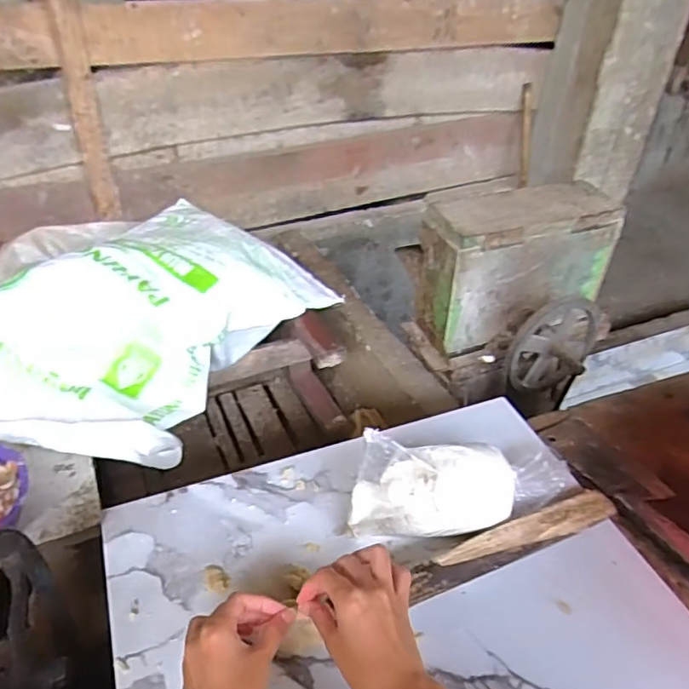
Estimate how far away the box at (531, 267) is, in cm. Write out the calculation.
Endpoints: (419, 238), (619, 238)
True size ≈ 37.2 cm
Size in pixels = 619 − 419 = 200 px
Focal length ≈ 580 px
Distance from the camera = focal length × true size / size in pixels = 580 × 37.2 / 200 = 107.9 cm
